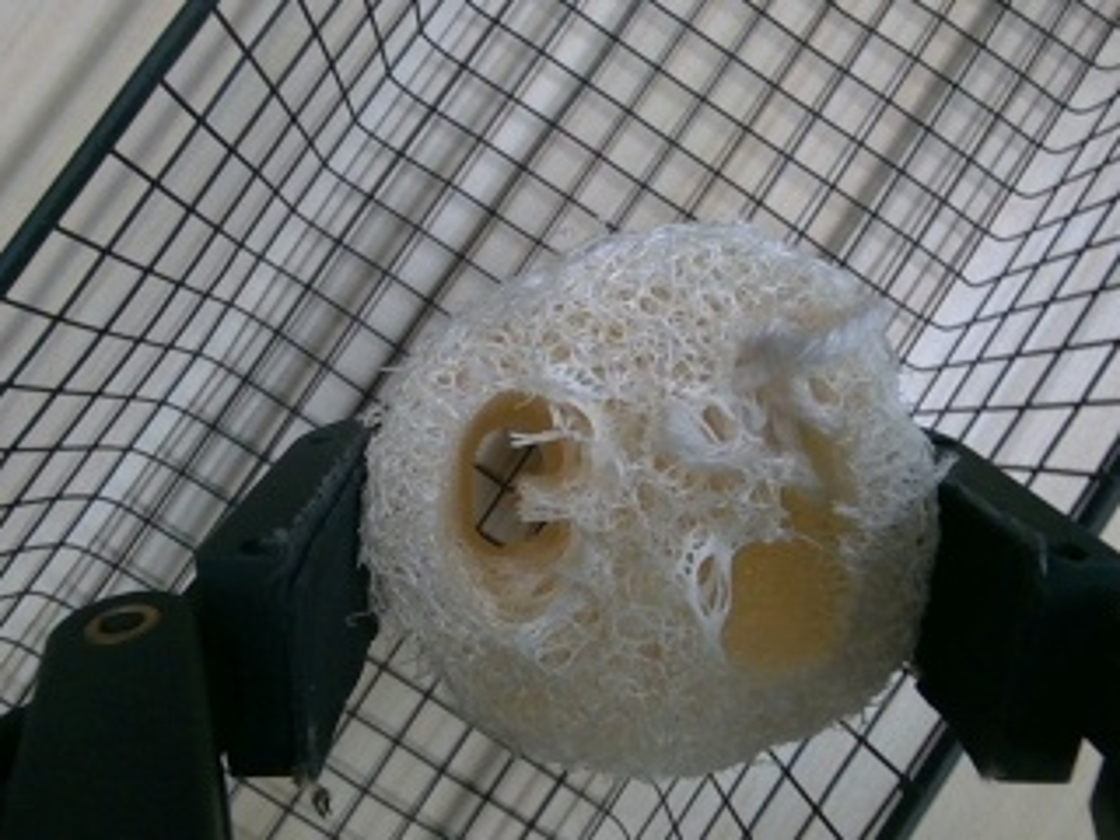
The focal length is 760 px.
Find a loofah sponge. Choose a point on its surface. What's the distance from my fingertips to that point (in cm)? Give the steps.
Where the fingertips would meet: at (618, 470), depth ≈ 11.4 cm
Loofah sponge: at (652, 530), depth ≈ 6.7 cm
Forward = object depth − fingertip depth = 6.7 − 11.4 = -4.7 cm
Right of the fingertips ≈ -0.1 cm
Down from the fingertips ≈ 0.2 cm
Straight-line distance = √(forward² + right² + down²) = √((-4.7)² + (-0.1)² + 0.2²) = 4.7 cm
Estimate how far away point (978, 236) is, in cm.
19.0
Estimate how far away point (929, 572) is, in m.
0.08
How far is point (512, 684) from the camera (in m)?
0.07
